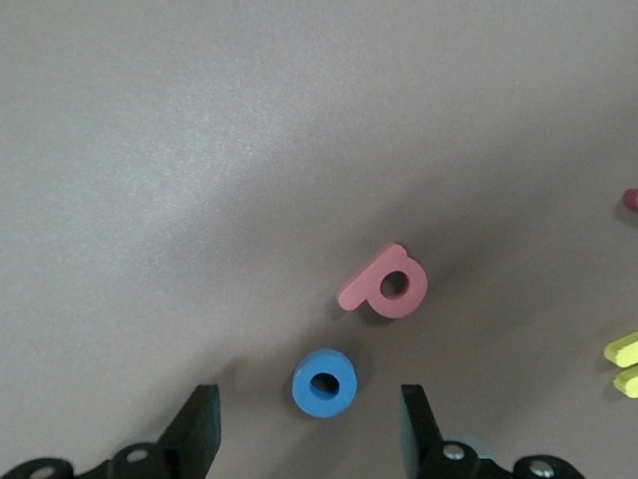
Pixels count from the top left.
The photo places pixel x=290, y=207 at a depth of 17.7cm.
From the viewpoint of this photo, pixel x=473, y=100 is 17.6cm away.
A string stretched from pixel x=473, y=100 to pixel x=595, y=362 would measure 12.1cm.
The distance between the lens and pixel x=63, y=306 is 17.5cm.
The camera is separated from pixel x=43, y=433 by 18.0cm.
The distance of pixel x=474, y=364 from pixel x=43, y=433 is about 17.0cm.
